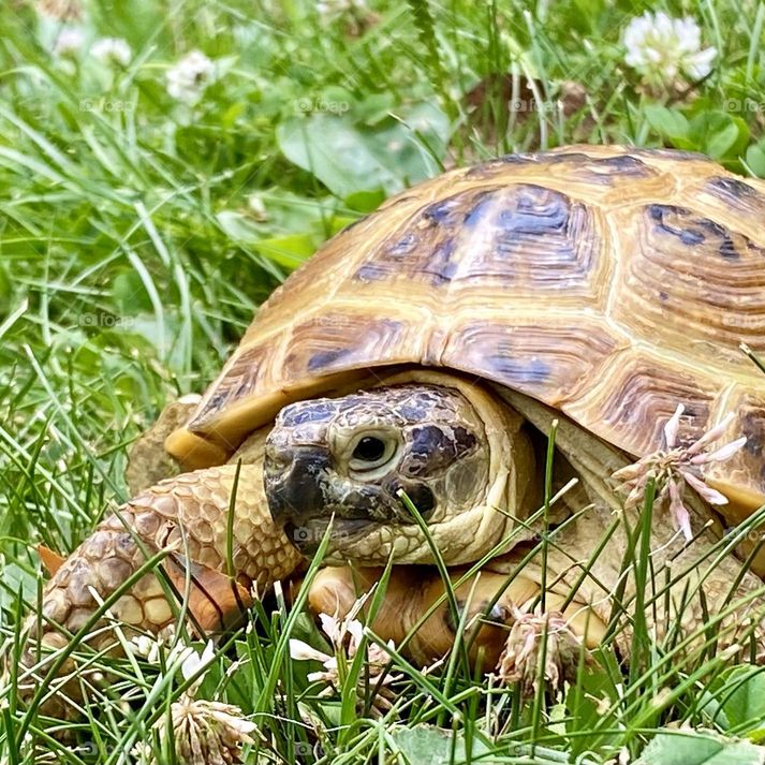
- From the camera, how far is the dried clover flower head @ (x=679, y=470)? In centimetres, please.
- 27.2cm.
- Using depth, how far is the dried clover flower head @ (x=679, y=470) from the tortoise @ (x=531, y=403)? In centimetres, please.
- 6.5cm.
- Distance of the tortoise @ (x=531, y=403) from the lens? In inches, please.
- 13.1in.
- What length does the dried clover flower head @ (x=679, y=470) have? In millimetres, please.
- 22mm.
